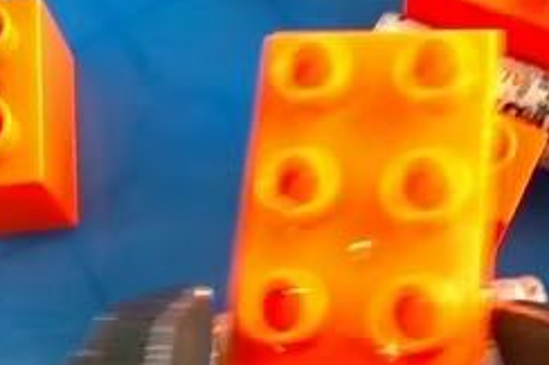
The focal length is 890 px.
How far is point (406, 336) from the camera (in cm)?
10.7
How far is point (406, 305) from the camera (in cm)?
10.8
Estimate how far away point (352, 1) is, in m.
0.15
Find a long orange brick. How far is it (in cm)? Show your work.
Position in the image: (356, 269)
Edge pixels: (235, 256), (490, 285)
Apparent size = √((490 - 235)² + (285 - 256)²) = 257 px
Actual size ≈ 3.2 cm
Distance = focal length × actual size / apparent size = 890 × 3.2 / 257 = 11.1 cm
